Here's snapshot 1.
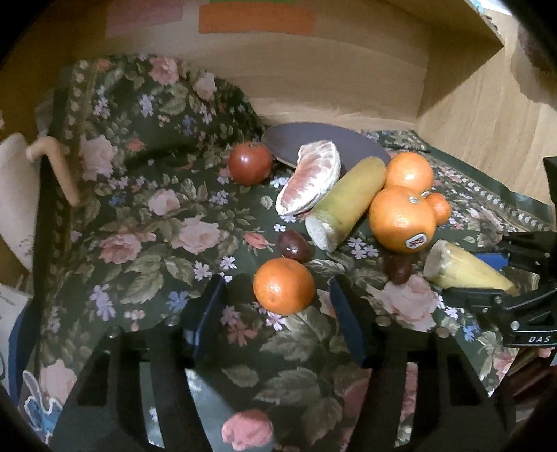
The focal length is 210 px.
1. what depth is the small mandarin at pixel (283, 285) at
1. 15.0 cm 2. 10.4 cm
2. 10.4 cm
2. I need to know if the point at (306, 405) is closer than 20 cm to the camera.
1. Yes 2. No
1. Yes
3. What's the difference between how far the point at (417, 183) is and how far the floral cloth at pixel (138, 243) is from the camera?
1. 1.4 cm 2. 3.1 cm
2. 3.1 cm
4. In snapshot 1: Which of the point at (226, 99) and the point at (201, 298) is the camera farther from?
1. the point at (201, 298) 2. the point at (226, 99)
2. the point at (226, 99)
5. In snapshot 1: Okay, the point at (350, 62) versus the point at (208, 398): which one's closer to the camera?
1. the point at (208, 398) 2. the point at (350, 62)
1. the point at (208, 398)
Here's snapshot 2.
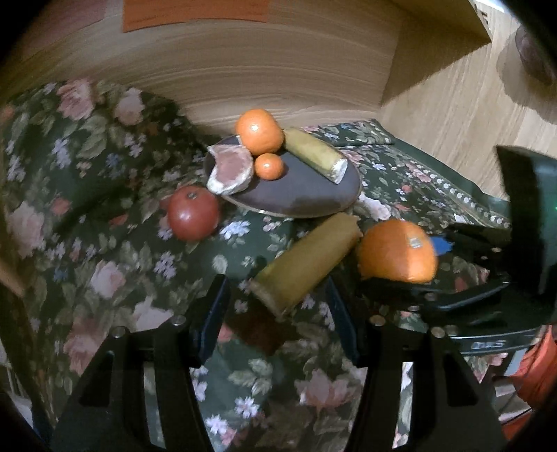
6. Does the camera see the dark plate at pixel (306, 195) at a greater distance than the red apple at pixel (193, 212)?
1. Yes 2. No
1. Yes
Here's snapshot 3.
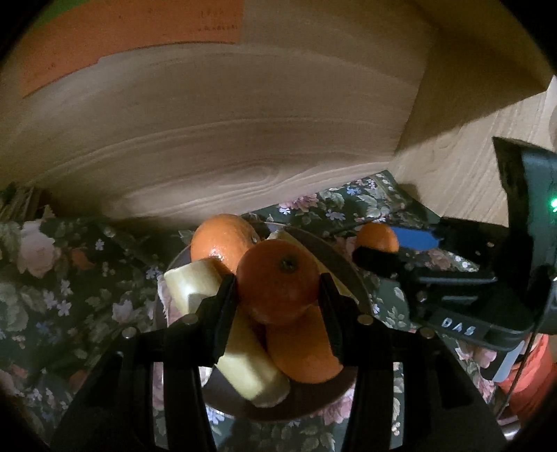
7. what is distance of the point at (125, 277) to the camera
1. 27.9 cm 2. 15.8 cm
2. 15.8 cm
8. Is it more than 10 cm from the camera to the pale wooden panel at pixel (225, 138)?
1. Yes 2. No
1. Yes
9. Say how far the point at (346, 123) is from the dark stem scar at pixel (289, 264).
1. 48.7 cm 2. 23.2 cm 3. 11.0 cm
2. 23.2 cm
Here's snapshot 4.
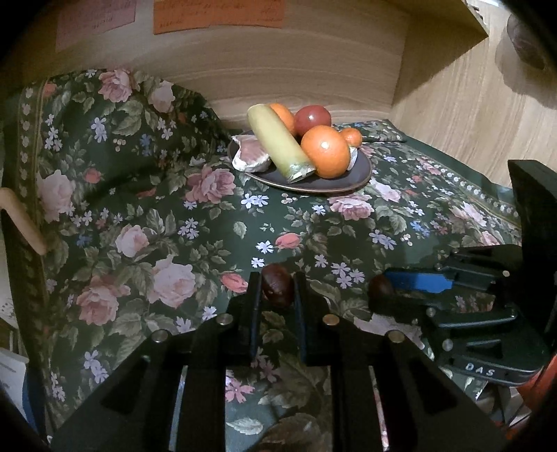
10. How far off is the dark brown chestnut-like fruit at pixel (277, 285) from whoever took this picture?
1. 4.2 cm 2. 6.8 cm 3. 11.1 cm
3. 11.1 cm
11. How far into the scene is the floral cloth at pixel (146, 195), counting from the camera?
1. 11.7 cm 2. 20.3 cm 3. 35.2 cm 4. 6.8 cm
2. 20.3 cm
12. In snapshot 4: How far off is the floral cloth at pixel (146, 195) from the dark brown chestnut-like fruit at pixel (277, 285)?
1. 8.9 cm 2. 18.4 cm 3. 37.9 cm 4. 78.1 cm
2. 18.4 cm
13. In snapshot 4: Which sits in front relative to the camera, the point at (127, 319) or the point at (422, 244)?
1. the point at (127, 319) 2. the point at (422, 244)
1. the point at (127, 319)
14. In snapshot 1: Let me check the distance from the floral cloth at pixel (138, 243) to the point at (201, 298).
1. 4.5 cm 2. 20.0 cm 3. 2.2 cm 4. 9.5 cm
4. 9.5 cm
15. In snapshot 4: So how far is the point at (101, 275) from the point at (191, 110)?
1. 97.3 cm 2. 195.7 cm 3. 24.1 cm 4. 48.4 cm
3. 24.1 cm
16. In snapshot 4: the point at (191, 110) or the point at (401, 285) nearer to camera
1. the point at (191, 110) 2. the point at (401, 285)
2. the point at (401, 285)
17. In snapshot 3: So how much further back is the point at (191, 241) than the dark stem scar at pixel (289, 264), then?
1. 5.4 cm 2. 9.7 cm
1. 5.4 cm
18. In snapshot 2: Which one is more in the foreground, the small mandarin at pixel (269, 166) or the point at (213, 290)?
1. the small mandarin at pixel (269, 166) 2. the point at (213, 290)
2. the point at (213, 290)
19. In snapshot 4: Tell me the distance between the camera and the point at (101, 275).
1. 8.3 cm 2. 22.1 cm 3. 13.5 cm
3. 13.5 cm
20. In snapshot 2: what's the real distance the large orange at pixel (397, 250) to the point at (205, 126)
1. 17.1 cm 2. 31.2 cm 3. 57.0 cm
2. 31.2 cm
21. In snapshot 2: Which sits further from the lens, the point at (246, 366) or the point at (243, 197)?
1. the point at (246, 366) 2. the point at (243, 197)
2. the point at (243, 197)
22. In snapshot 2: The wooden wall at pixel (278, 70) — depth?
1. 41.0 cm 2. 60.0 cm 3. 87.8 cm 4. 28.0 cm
4. 28.0 cm
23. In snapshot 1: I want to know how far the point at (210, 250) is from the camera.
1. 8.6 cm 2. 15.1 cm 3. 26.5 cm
2. 15.1 cm
